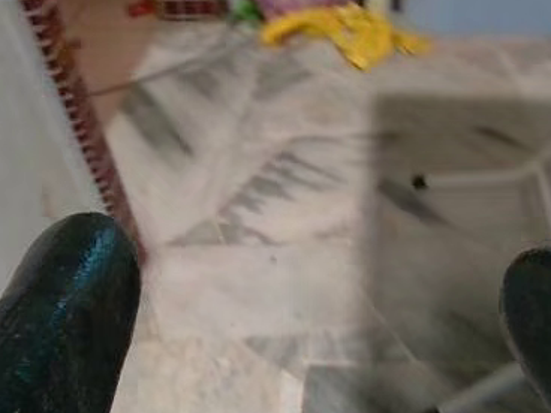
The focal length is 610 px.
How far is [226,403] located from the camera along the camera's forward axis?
35.25 inches

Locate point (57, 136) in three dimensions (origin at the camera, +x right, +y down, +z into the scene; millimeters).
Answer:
(-292, -93, 826)

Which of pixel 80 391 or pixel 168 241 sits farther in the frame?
pixel 168 241

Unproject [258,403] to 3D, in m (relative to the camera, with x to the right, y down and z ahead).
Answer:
(-0.026, 0.293, 0.892)

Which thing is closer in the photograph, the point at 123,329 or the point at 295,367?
the point at 123,329

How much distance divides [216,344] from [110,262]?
0.899m

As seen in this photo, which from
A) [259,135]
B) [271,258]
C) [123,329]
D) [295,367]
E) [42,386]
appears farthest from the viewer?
[259,135]

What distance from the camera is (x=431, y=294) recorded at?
0.995m

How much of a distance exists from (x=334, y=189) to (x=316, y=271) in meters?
0.201

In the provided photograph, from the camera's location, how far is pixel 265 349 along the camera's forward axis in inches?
37.40

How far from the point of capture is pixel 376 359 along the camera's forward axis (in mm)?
924

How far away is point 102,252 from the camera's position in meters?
0.088

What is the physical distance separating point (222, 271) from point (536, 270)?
98.1cm

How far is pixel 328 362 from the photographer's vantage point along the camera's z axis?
3.038ft

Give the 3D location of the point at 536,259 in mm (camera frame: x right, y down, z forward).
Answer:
(41, 8, 95)

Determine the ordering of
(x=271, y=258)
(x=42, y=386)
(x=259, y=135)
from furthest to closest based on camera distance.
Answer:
1. (x=259, y=135)
2. (x=271, y=258)
3. (x=42, y=386)

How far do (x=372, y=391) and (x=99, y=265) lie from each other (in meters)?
0.863

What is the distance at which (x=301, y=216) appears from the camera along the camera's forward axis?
1.135 m

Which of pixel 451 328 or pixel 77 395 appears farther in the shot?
pixel 451 328

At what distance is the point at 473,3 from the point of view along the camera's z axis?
27.3 cm

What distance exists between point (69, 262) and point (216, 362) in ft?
2.926

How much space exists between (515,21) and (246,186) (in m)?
0.939

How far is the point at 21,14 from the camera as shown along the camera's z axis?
2.353ft
